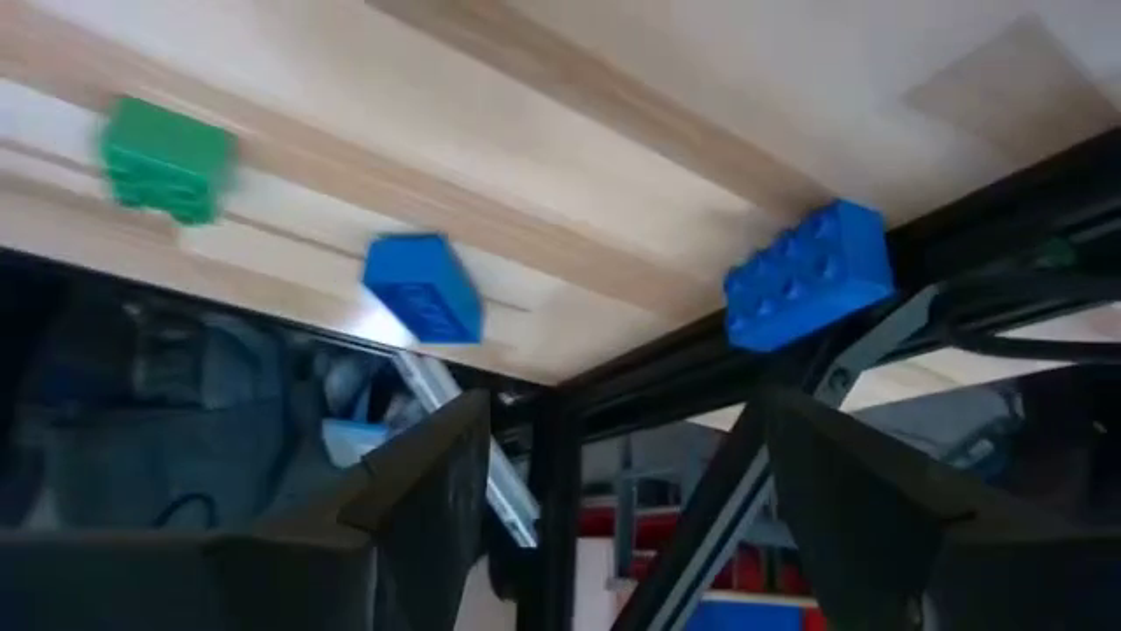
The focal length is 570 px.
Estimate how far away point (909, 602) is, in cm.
6.5
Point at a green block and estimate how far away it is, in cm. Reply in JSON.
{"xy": [165, 151], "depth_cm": 17.7}
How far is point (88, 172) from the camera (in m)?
0.213
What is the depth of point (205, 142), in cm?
18.5
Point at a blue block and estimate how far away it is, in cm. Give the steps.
Location: (818, 274)
Edges: (727, 312), (884, 238)
Apparent size = sqrt((884 - 727)^2 + (312 - 238)^2) = 174 px
Actual size: about 6.5 cm
Distance from the camera = focal length * actual size / apparent size = 570 * 6.5 / 174 = 21.3 cm
